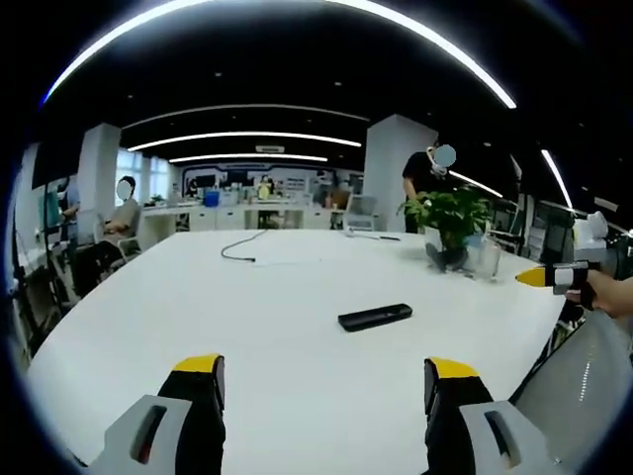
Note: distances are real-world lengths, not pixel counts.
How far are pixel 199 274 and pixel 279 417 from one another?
446 millimetres

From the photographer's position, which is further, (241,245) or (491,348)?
(241,245)

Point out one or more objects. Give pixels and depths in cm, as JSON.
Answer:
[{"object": "potted plant", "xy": [452, 213], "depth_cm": 65.4}, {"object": "plain white table", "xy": [277, 297], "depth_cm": 42.0}]

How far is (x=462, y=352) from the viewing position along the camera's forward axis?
26.4 centimetres

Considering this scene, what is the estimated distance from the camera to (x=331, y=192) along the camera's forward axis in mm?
2975

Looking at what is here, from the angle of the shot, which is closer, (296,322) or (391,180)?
(296,322)

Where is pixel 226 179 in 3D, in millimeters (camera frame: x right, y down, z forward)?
(-2509, -1872, 4469)

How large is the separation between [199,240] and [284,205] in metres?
1.995

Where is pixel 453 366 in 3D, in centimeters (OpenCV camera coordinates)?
(6.5, 5.7, 8.3)

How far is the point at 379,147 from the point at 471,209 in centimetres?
305.9

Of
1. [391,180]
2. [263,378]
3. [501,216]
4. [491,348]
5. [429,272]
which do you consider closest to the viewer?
[263,378]

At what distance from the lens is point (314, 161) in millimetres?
4824

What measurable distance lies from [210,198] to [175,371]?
342.5 cm

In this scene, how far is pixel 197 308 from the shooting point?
336 millimetres

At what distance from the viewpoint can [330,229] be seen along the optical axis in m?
2.816

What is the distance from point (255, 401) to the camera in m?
0.181

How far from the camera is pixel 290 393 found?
200 millimetres

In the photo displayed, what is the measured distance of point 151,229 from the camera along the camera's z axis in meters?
2.146
